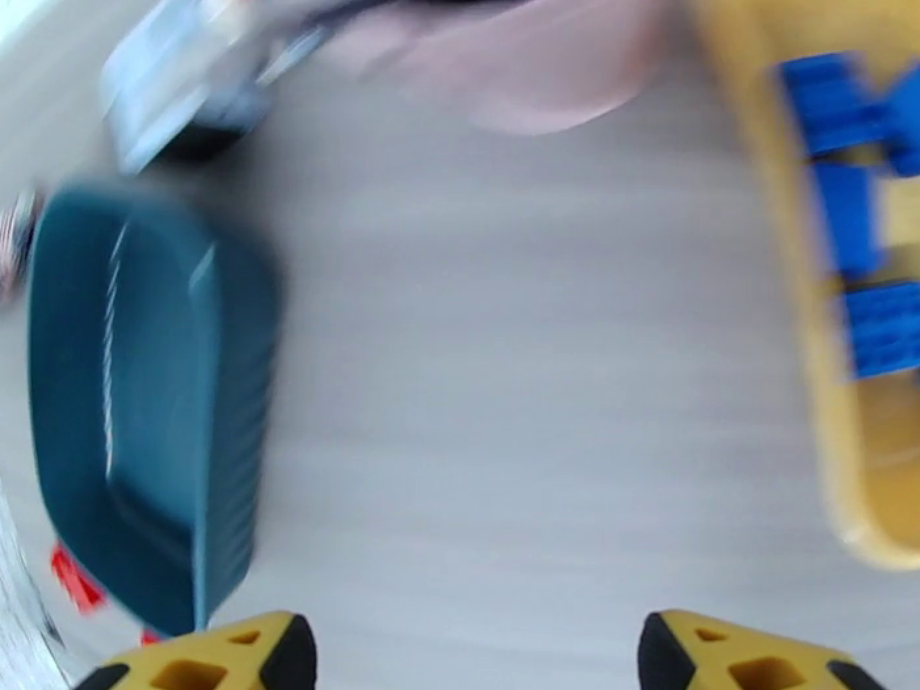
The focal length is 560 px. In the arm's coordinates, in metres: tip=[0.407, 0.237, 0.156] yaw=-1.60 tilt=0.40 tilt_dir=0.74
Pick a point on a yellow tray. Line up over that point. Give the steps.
Yellow tray: at (903, 509)
Spot straight below the gripper: (589, 428)
Gap right in the picture: about 0.130 m
Gap up in the picture: about -0.016 m
Picture right, in the arm's axes = (cos(yaw), sin(yaw)) = (cos(-1.60), sin(-1.60)) = (-0.029, -1.000)
Picture up, in the arm's axes = (-sin(yaw), cos(yaw)) = (1.000, -0.029)
Move = gap right * picture right + gap up * picture up = 0.130 * (-0.029, -1.000) + (-0.016) * (1.000, -0.029) = (-0.020, -0.130) m
Target = tip + move = (0.407, 0.237) + (-0.020, -0.130) = (0.387, 0.107) m
Length of the move = sqrt((-0.020)^2 + (-0.130)^2) = 0.132 m
Lined up before the move (within 0.02 m)? 0.132 >= 0.02, so no
